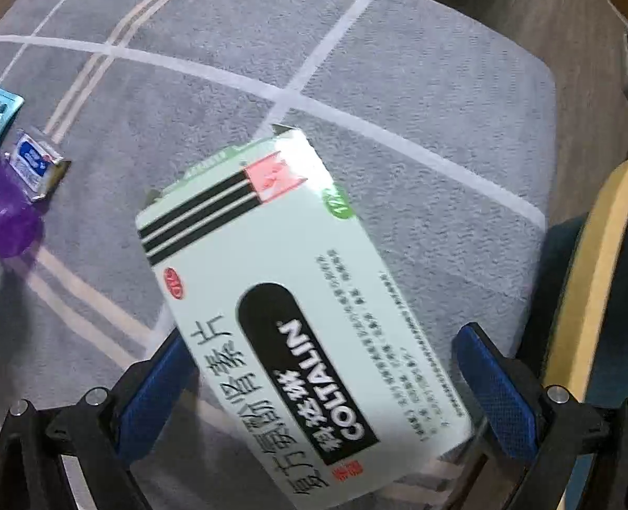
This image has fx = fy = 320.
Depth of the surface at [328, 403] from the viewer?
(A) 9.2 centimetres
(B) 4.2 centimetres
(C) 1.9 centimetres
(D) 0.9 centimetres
A

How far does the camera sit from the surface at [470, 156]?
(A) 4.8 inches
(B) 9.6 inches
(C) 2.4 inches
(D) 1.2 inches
A

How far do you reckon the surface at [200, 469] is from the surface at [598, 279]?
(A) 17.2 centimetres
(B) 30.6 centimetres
A

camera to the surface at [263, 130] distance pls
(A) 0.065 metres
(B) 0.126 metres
B

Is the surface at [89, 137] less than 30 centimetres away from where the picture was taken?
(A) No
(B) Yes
B

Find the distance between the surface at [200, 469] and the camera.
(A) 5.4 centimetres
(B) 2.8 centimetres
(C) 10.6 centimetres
C

